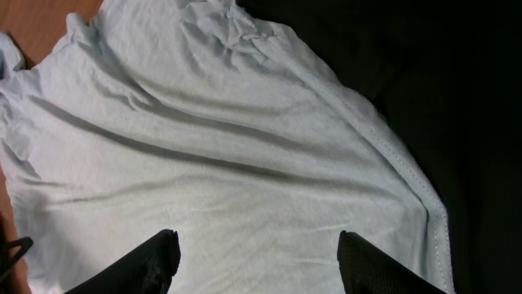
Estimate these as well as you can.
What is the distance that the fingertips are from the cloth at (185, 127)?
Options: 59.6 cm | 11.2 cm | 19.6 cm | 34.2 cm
19.6 cm
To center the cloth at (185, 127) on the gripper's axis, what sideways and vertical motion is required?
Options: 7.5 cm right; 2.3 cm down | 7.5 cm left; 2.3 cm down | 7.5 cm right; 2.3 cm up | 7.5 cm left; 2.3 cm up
7.5 cm left; 2.3 cm down
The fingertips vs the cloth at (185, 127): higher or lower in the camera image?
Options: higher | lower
lower
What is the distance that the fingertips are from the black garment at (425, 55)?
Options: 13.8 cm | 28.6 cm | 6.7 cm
13.8 cm
